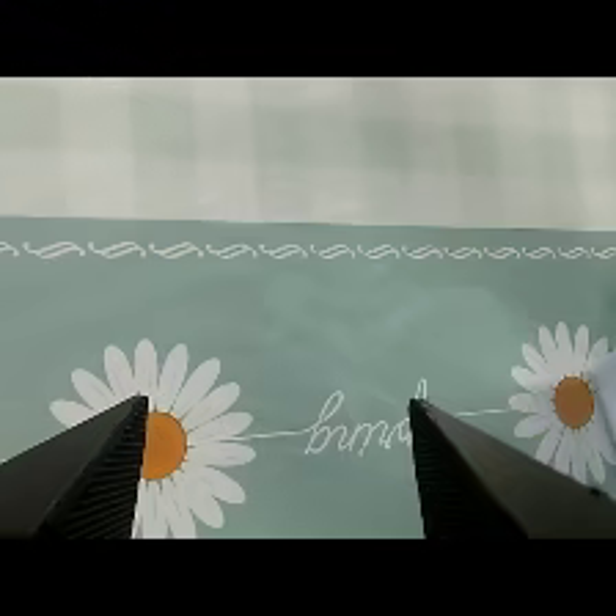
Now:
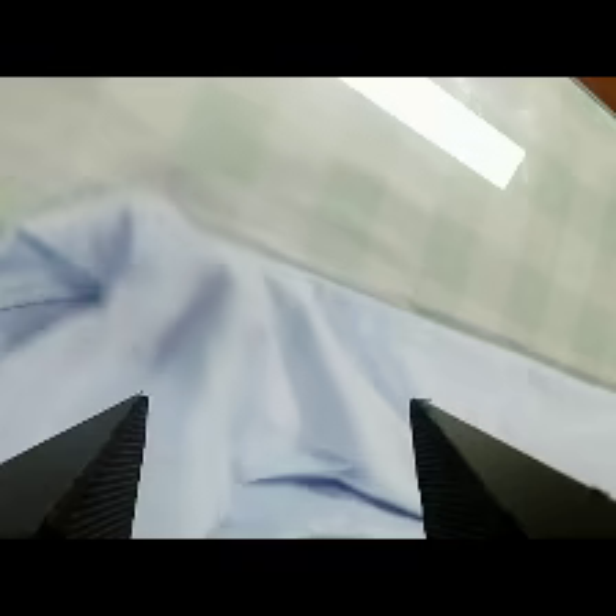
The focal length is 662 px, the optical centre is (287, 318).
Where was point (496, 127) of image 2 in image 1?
out of view
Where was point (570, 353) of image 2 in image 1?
out of view
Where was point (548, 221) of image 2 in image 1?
out of view
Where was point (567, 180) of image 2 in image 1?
out of view
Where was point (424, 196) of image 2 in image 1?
out of view
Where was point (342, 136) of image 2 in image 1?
out of view
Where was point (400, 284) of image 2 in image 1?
out of view
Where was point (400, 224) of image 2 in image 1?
out of view
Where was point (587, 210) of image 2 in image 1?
out of view
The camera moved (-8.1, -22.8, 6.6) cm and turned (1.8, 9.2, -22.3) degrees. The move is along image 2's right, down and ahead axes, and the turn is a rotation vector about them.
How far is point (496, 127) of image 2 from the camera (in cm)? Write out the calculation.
Same point in image 1: out of view, so can't triangulate
Depth ≈ 39.9 cm
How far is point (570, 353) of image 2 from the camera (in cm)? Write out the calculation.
Same point in image 1: out of view, so can't triangulate
Depth ≈ 46.4 cm
